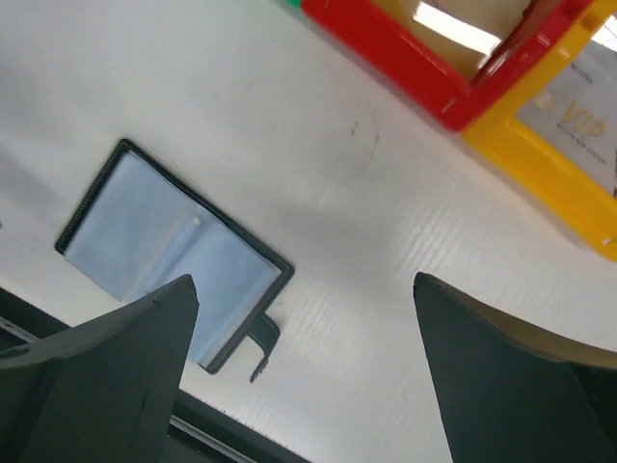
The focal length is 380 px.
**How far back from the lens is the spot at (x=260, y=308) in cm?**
about 26.9 centimeters

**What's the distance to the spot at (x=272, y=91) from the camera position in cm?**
about 25.7 centimeters

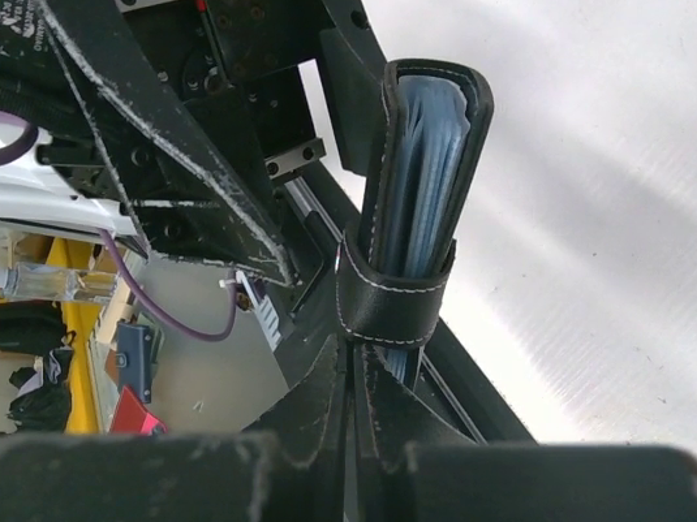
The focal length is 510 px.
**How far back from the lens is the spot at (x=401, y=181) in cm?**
about 11.5 centimeters

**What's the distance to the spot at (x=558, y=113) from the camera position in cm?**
about 31.7 centimeters

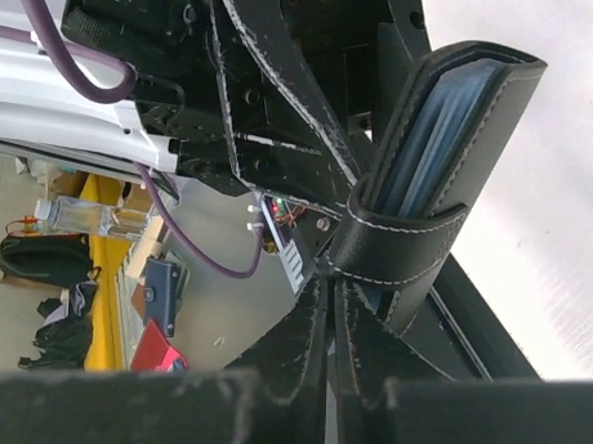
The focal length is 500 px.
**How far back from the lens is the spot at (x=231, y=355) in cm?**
about 59.7 centimeters

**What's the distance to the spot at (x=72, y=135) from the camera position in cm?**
about 43.6 centimeters

